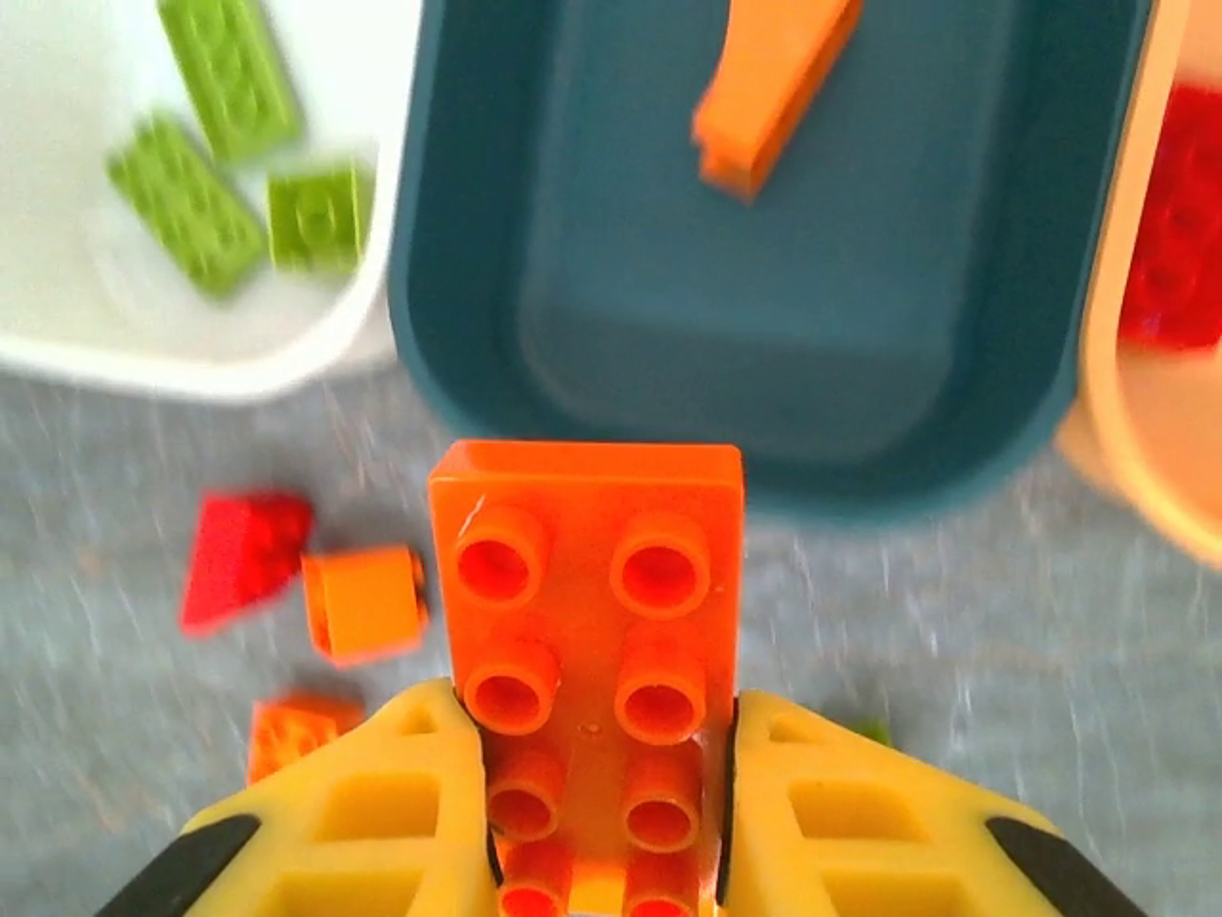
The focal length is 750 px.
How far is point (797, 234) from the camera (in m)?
0.230
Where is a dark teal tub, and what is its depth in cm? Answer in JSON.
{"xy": [764, 325], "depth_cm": 23.3}
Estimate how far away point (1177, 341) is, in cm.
18.8
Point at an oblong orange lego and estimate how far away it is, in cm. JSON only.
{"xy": [589, 574], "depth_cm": 7.5}
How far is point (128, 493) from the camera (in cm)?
28.3
